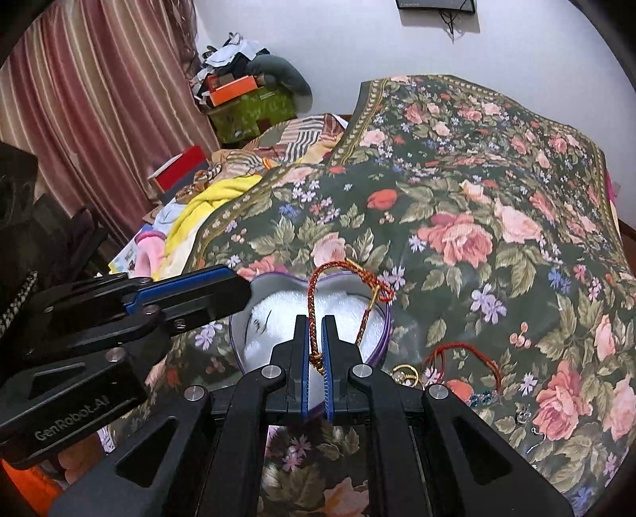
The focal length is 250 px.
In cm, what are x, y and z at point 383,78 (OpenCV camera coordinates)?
(19.3, -48.1, 48.8)

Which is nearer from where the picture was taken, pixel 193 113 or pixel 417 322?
pixel 417 322

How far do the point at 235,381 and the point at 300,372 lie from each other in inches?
3.93

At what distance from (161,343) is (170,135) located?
1796 mm

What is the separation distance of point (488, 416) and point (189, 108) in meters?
1.936

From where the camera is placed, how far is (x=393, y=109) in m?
0.452

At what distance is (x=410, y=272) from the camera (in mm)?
166

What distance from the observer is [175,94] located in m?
1.213

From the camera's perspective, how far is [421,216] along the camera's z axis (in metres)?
0.184

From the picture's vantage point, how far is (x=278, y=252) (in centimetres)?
22.6

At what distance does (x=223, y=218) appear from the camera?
0.950ft

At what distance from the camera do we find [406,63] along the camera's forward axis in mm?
925

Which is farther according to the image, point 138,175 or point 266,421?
point 138,175

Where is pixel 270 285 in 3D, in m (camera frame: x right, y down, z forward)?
(-0.028, 0.015, 0.171)

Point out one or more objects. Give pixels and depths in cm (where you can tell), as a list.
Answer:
- red cord bracelet (465, 352)
- gold ring (405, 374)
- heart-shaped tin box (383, 317): 14.3 cm
- floral bedspread (477, 199): 18.5 cm

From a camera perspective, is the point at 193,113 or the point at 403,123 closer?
the point at 403,123

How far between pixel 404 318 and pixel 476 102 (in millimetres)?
660

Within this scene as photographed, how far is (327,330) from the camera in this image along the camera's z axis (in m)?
0.103
